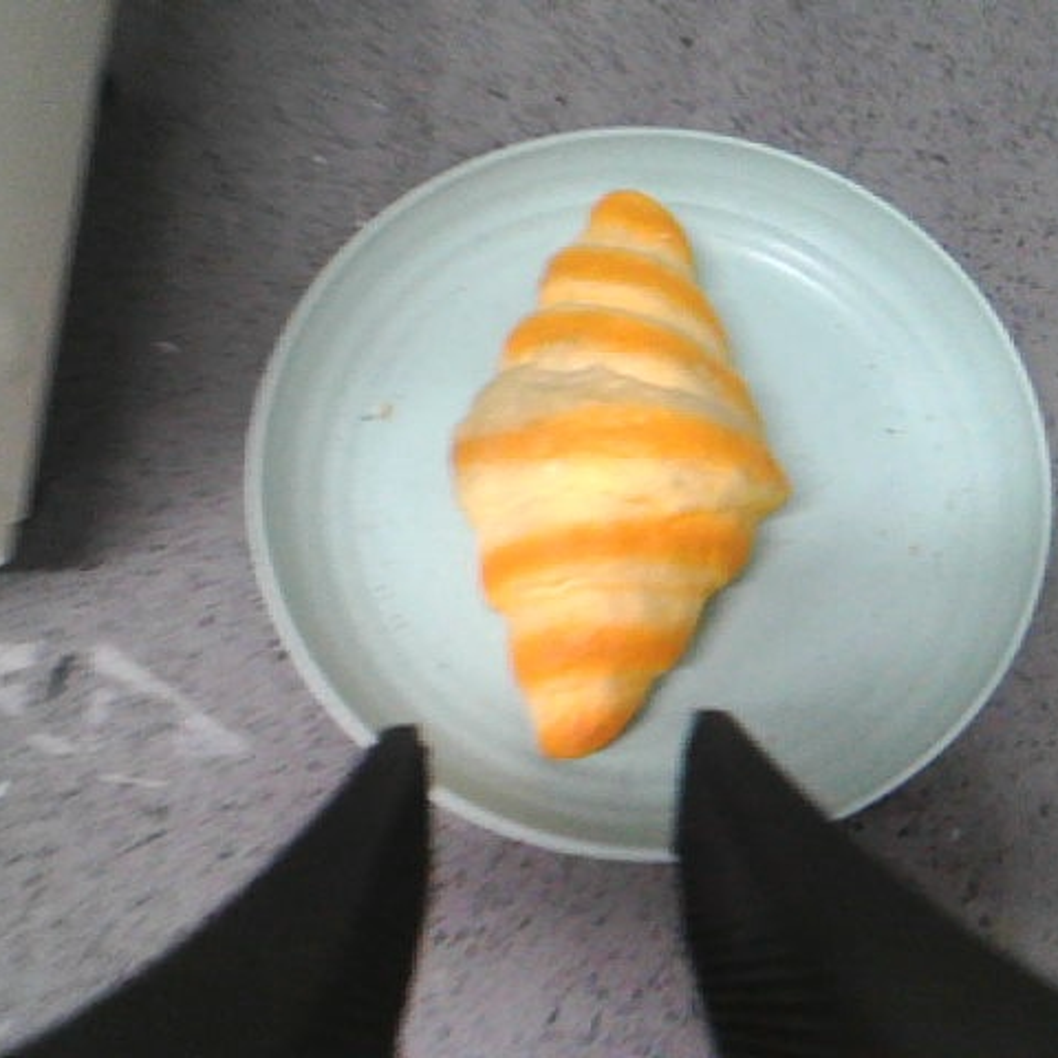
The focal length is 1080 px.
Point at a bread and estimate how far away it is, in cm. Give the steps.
Pixel: (616, 472)
Endpoints: (469, 518), (758, 418)
Size in pixels = √((758 - 469)² + (518 - 418)²) = 306 px
Physical size ≈ 7.7 cm
Depth = focal length × physical size / size in pixels = 1080 × 7.7 / 306 = 27.2 cm
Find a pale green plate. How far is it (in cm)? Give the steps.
Pixel: (871, 627)
Endpoints: (260, 583), (1032, 392)
Size in pixels = √((1032 - 260)² + (583 - 392)²) = 795 px
Physical size ≈ 20.2 cm
Depth = focal length × physical size / size in pixels = 1080 × 20.2 / 795 = 27.4 cm
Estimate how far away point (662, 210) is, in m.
0.312
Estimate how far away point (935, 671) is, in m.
0.264
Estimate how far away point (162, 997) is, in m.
0.067
